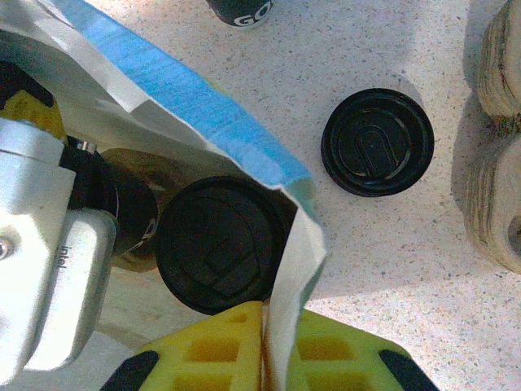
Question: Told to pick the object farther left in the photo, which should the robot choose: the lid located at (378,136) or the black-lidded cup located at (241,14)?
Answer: the black-lidded cup

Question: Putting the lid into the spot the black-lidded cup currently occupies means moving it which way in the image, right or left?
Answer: left

